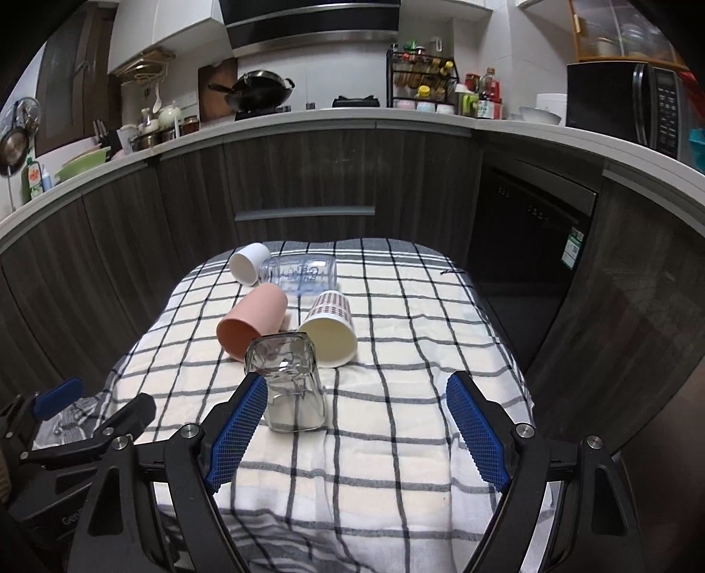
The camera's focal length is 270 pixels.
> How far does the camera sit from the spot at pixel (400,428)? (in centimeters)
26.1 centimeters
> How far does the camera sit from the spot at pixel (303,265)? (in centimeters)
41.4 centimeters
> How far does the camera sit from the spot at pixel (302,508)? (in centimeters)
19.0 centimeters
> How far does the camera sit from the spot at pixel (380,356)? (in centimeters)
34.7 centimeters
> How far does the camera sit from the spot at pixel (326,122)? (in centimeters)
81.9 centimeters
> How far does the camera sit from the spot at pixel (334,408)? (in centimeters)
28.4 centimeters
